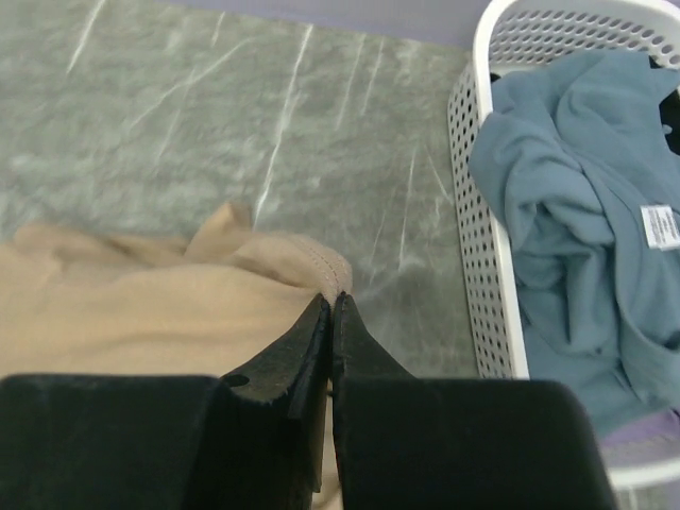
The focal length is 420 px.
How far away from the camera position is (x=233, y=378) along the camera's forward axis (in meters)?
0.077

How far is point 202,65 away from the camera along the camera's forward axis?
0.309m

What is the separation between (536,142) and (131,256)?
0.850ft

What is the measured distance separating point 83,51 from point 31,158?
0.273 ft

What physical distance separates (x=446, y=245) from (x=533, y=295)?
8.6 cm

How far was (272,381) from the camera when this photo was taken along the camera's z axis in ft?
0.248

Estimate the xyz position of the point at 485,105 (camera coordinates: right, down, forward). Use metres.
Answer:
(0.088, -0.095, 0.269)

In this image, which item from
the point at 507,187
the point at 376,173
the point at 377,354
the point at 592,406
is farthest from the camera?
the point at 376,173

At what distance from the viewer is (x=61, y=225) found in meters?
0.270

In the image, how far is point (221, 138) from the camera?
307 mm

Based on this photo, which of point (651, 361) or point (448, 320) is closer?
point (651, 361)

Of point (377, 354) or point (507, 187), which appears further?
point (507, 187)

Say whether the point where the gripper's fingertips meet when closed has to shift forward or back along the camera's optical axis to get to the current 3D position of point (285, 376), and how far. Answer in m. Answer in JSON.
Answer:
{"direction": "back", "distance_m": 0.071}

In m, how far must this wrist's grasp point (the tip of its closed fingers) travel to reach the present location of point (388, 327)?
0.186

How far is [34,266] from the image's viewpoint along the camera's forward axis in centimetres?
25.0

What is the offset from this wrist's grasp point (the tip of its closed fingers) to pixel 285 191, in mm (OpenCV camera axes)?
(-42, -65, 167)

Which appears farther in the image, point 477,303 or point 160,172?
point 477,303

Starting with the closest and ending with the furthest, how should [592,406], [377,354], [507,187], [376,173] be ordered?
[377,354] < [507,187] < [592,406] < [376,173]

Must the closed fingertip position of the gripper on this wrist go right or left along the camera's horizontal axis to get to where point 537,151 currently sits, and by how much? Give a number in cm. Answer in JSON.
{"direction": "right", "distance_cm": 11.0}

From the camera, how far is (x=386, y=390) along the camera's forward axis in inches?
1.32

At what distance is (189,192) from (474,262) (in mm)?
215

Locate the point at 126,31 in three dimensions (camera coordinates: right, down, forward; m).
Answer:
(-0.159, -0.159, 0.297)

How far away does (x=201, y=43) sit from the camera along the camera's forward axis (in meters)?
0.311

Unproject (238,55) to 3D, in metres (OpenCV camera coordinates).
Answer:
(-0.084, -0.151, 0.318)

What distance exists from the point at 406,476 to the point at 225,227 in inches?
10.85

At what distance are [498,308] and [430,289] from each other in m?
0.068

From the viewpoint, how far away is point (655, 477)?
277 millimetres
